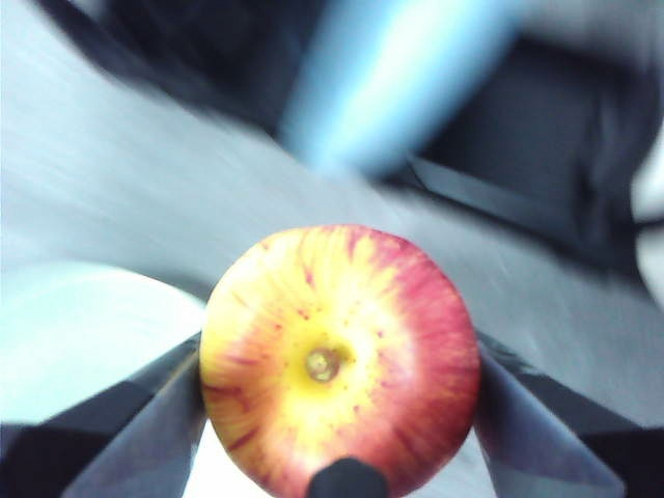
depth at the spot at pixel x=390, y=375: 10 centimeters
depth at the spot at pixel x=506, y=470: 11 centimeters
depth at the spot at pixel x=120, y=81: 30 centimeters
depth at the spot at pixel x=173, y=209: 27 centimeters
